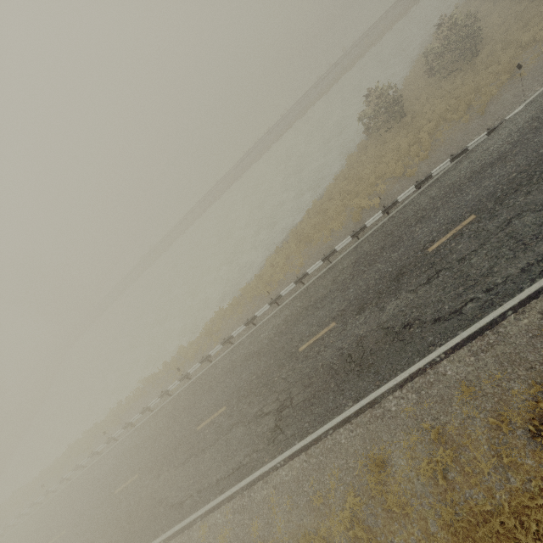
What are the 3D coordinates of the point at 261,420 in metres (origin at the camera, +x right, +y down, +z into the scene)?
(-0.45, 6.85, 12.49)

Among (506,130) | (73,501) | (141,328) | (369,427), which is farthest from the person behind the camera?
(141,328)

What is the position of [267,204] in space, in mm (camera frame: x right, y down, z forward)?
(-396, -6915, 28188)

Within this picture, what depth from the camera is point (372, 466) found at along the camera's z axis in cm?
841

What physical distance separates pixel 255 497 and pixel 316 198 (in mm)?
18207

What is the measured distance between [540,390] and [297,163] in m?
26.8

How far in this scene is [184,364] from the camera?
20.1 metres

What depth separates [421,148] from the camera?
53.9 ft

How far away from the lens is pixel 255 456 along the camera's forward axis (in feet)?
38.4

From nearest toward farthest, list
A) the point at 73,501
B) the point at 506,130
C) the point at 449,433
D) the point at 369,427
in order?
the point at 449,433 < the point at 369,427 < the point at 506,130 < the point at 73,501

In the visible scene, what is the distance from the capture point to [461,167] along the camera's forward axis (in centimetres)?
1330

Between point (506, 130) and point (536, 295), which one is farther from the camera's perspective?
point (506, 130)

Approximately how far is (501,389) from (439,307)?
309 cm

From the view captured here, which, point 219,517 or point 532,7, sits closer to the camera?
point 219,517

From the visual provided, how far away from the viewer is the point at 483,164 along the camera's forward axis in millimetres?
12523

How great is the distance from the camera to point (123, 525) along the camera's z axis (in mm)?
14477

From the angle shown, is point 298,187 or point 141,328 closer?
point 298,187

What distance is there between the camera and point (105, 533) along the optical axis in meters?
15.0

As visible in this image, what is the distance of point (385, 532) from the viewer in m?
7.83
